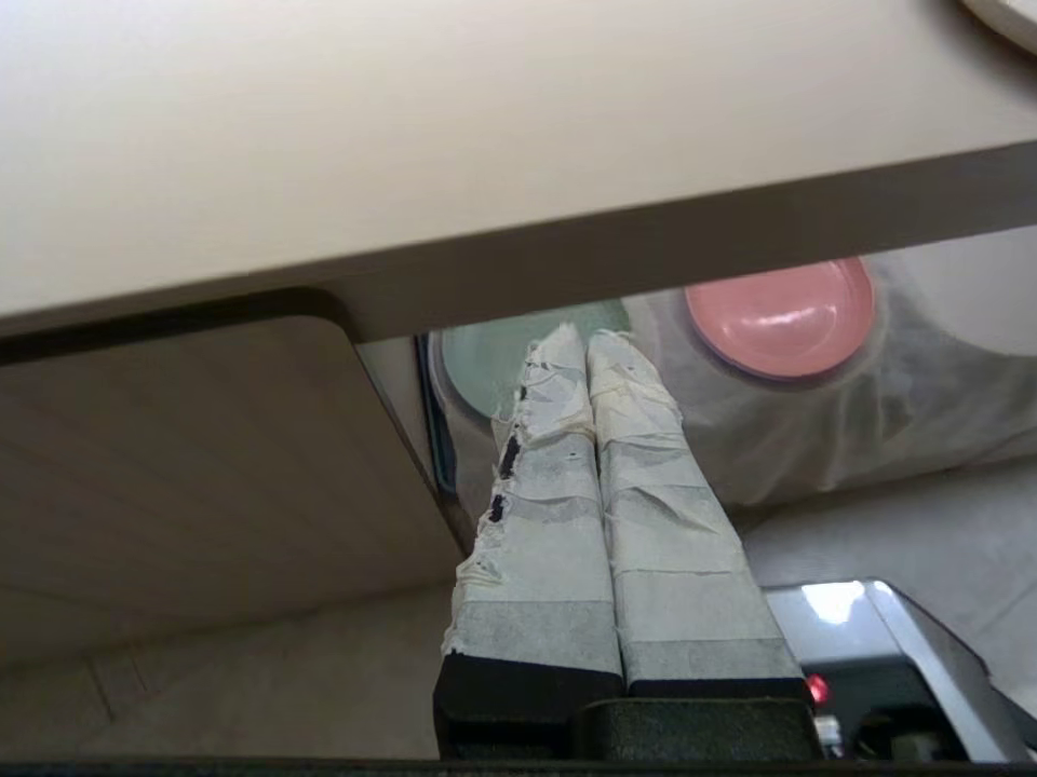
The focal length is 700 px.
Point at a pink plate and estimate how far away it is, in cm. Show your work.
Pixel: (781, 319)
Endpoints: (703, 339), (874, 309)
Span in pixels = sqrt((874 - 703)^2 + (339 - 309)^2) = 174 px
True span ≈ 18.1 cm
Depth = focal length * true span / span in pixels = 700 * 18.1 / 174 = 72.8 cm
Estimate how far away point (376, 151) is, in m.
0.32
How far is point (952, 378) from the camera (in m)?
0.74
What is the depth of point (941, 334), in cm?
73.5
